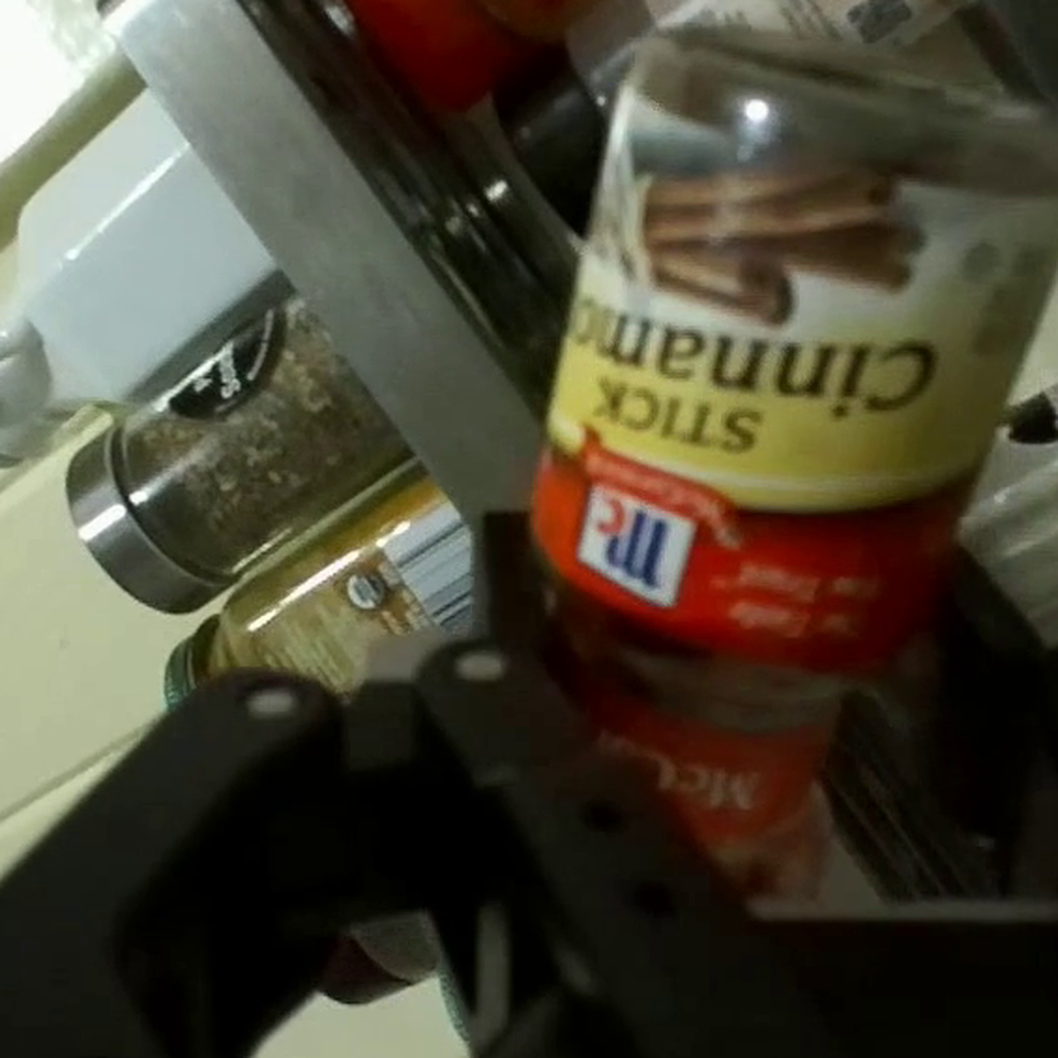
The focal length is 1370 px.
### width of the container at pixel 244,457?
3.9 centimeters

